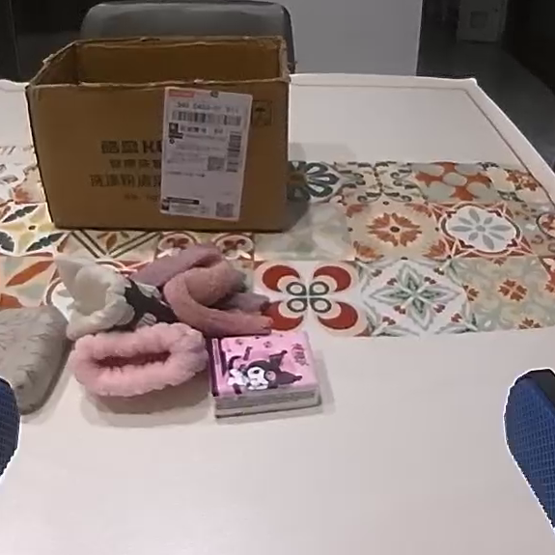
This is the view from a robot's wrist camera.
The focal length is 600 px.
The span of the cardboard box at (x=98, y=97) from edge to edge is 23.0 cm.
Of the patterned tile cloth and the grey pouch, the shallower in depth is the grey pouch.
In this image, the depth of the cardboard box at (x=98, y=97) is roughly 49.1 cm.
